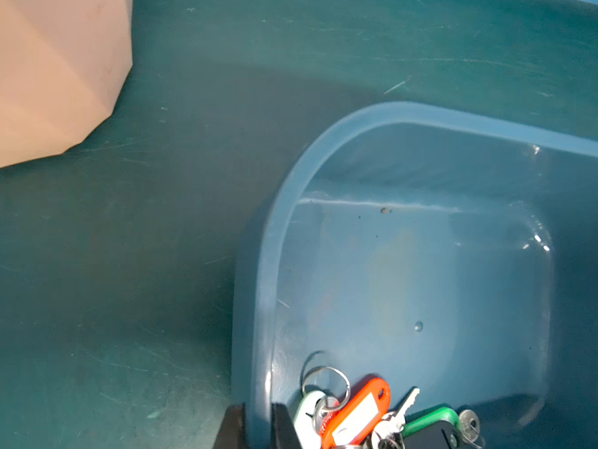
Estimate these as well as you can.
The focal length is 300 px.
Operator: What is the vertical displacement of the storage box near (436, 113) from the gripper axis in the gripper's frame?
Options: down: 7.4 centimeters | up: 7.4 centimeters
Robot: up: 7.4 centimeters
Operator: Would a move to the left bring the gripper in line with the storage box near (436, 113)?
Options: Yes | No
Robot: No
Operator: Work out how far the storage box near (436, 113) is from the camera's viewpoint.
Options: 11.2 centimeters | 3.6 centimeters | 6.3 centimeters | 2.0 centimeters
Robot: 11.2 centimeters
